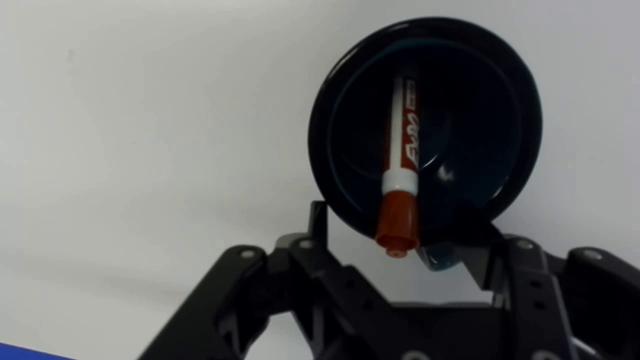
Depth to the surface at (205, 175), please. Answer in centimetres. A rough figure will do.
25 cm
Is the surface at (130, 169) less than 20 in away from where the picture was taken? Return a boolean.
true
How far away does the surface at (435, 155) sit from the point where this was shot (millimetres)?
241 mm
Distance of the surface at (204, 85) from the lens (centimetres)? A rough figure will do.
24 cm
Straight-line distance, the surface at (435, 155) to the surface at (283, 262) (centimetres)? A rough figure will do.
15 cm
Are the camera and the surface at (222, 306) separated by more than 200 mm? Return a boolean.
false
